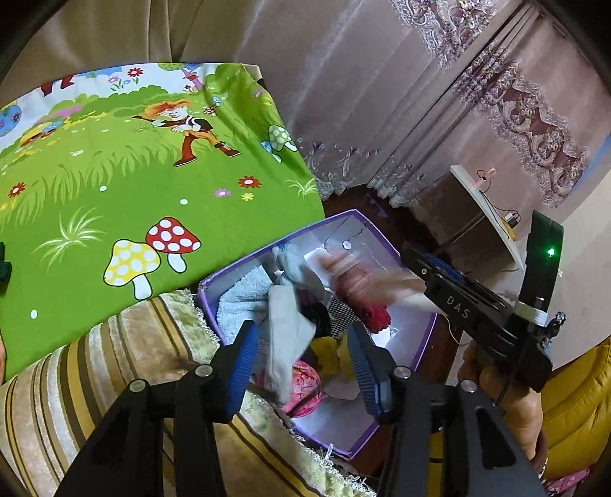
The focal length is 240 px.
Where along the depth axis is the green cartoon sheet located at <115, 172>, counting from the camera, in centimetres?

Approximately 22.9 cm.

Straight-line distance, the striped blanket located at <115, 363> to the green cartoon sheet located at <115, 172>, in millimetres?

Approximately 264 mm.

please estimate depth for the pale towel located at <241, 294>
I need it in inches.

Approximately 11.1 in.

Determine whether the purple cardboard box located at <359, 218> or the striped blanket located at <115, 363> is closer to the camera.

The striped blanket.

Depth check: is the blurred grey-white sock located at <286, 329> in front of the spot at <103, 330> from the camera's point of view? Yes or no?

No.

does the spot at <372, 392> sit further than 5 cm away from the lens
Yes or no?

Yes.

